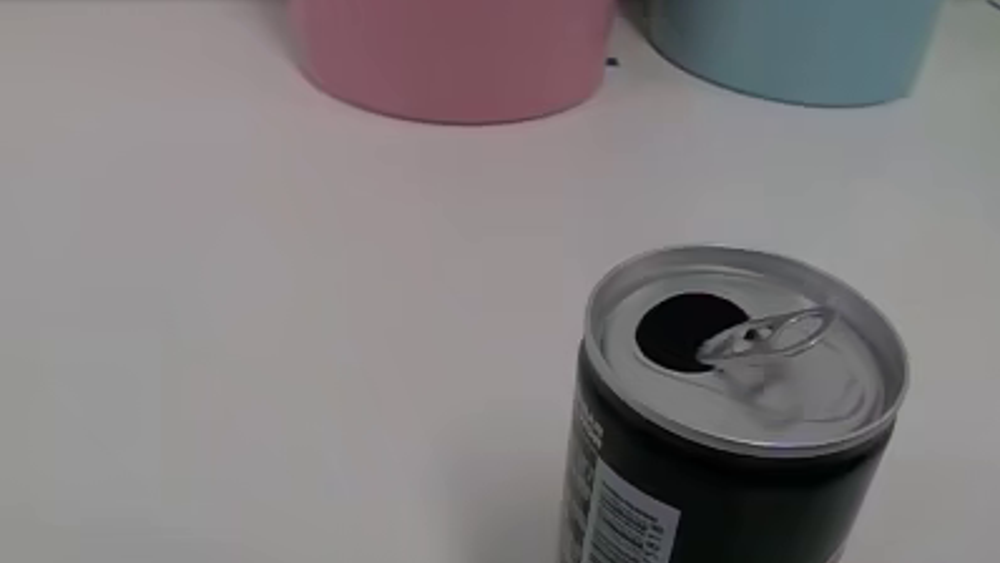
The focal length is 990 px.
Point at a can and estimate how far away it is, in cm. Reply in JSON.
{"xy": [722, 448], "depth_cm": 14.0}
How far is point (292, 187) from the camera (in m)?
0.38
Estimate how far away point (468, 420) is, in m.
0.28
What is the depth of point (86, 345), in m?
0.29
